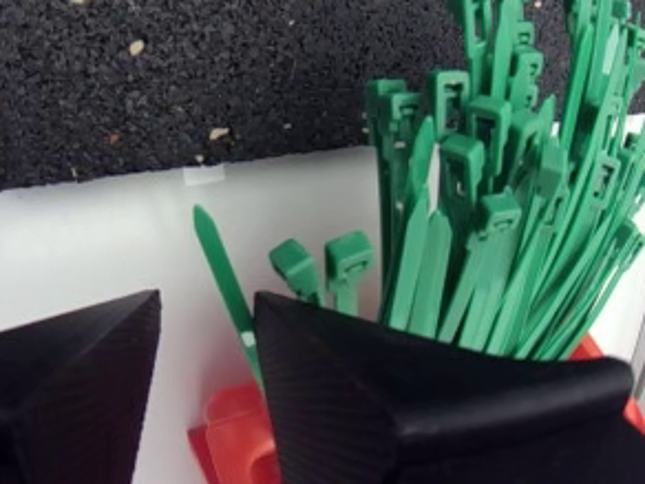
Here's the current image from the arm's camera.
Tell me: the red box near (239, 465) or the spot at pixel (506, 89), which is nearer the camera? Answer in JSON.
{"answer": "spot at pixel (506, 89)"}
How far is the spot at pixel (619, 235) from the spot at pixel (506, 89)? Give it in cm. Answer in JSON.
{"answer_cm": 8.3}
In this photo, does the spot at pixel (87, 133) lie less than 6 cm from the point the shot was taken from? Answer in JSON.
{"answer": false}
I'd like the distance from the camera to the spot at pixel (27, 34). Give it in cm. Answer in JSON.
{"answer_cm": 11.9}
What is the true 3D distance from the red box near (239, 465) to the spot at pixel (438, 308)? Give it in cm. Answer in JSON.
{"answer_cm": 6.6}
Please compute the straight-line distance between the spot at pixel (27, 34) and the spot at pixel (60, 257). Give it in cm. Answer in JSON.
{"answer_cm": 7.5}
The spot at pixel (60, 257) — depth? Give it in cm. Answer in JSON.
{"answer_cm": 15.2}
